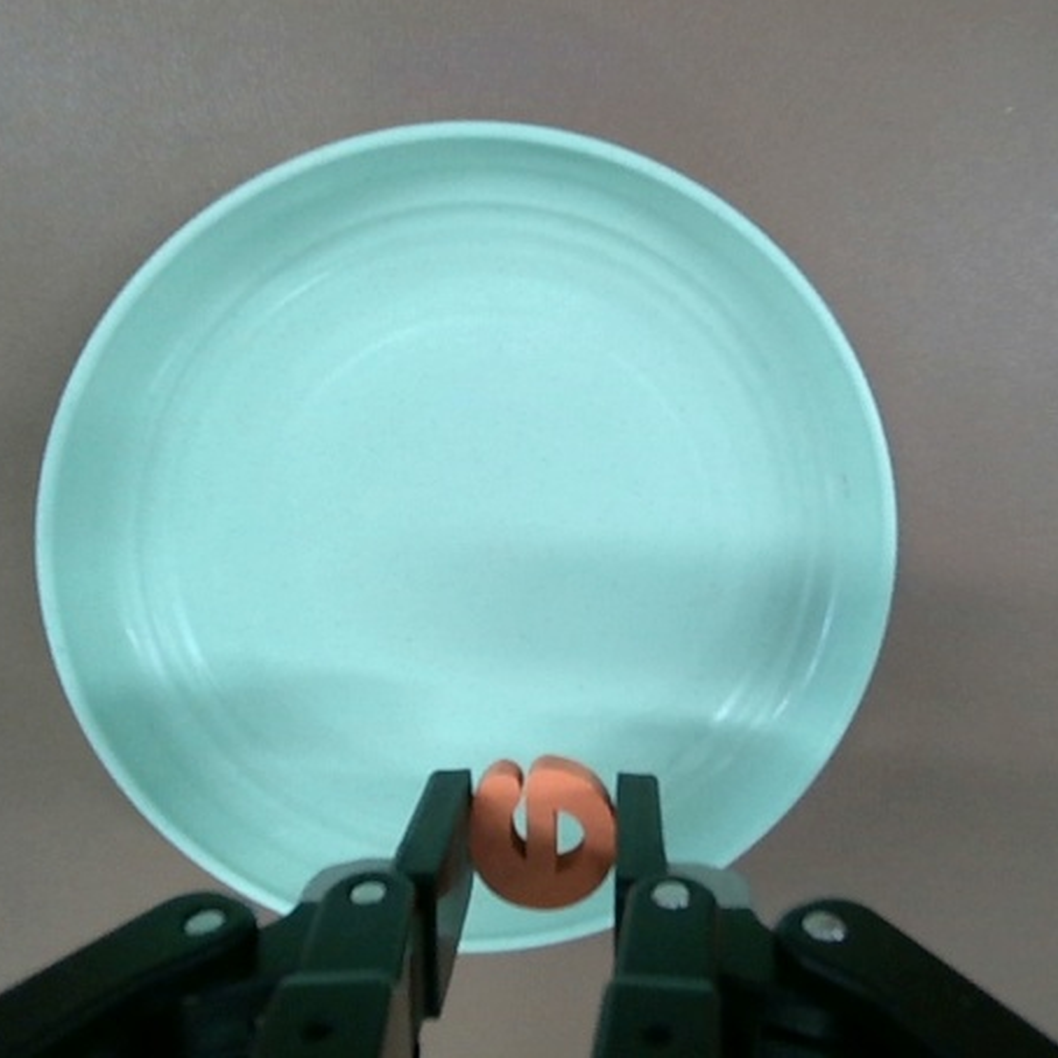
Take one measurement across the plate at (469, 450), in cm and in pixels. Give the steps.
Real size ≈ 19.4 cm
Opposite edges: (38, 550), (886, 460)
Size in pixels = √((886 - 38)² + (550 - 460)²) = 853 px
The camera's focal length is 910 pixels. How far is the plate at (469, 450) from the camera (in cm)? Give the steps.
Distance from the camera = focal length × real size / size in pixels = 910 × 19.4 / 853 = 20.7 cm
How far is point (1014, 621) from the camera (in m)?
0.258
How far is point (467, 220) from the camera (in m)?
0.211
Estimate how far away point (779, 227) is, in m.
0.231
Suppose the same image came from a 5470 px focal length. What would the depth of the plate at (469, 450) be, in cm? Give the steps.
Distance from the camera = focal length × real size / size in pixels = 5470 × 19.4 / 853 = 124.4 cm
